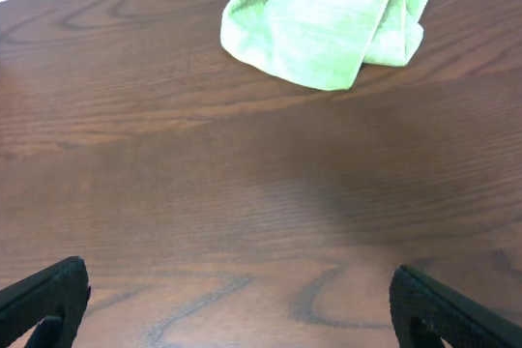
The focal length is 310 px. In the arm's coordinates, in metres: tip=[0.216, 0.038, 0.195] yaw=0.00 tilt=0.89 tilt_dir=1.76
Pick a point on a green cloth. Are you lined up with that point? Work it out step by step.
Green cloth: at (308, 40)
Spot straight below the gripper: (289, 309)
Offset right in the image ≈ 0.041 m
Offset up in the image ≈ 0.284 m
Image right, in the arm's axes = (cos(yaw), sin(yaw)) = (cos(0.00), sin(0.00)) = (1.000, 0.000)
Image up, in the arm's axes = (-sin(yaw), cos(yaw)) = (0.000, 1.000)
Move = offset right × image right + offset up × image up = 0.041 × (1.000, 0.000) + 0.284 × (0.000, 1.000) = (0.041, 0.284) m
Target = tip + move = (0.216, 0.038) + (0.041, 0.284) = (0.257, 0.322) m
Length of the move = √(0.041² + 0.284²) = 0.287 m
Lined up (within 0.02 m)? 0.287 ≥ 0.02, so no
